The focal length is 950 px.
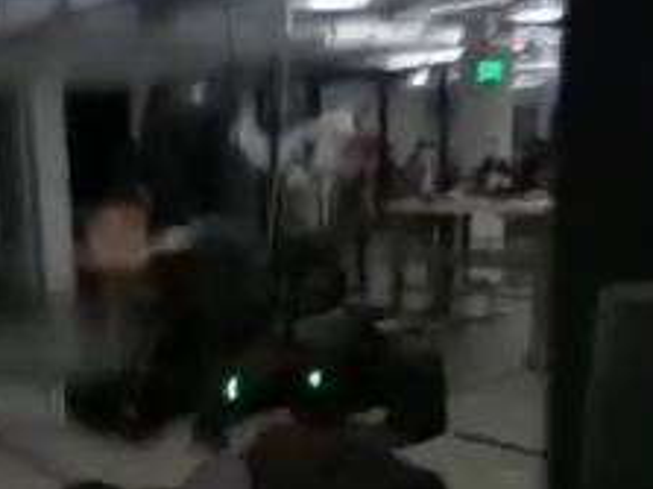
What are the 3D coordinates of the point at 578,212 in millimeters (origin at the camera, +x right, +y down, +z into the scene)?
(573, -68, 2339)

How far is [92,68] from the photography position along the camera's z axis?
4.47 metres

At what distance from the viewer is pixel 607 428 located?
1.60 meters

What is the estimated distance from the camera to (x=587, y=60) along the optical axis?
7.793 feet

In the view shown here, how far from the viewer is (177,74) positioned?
4.57 meters

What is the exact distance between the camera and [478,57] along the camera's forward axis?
4908mm

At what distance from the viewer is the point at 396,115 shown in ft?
15.68

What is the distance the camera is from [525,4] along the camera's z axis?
4.98m

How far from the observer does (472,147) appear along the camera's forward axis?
4826mm

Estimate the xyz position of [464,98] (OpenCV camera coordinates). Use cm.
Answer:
(63.9, -69.6, 483.6)

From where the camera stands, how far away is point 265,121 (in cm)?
466.5

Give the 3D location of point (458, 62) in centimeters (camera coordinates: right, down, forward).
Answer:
(61.5, -87.2, 488.4)
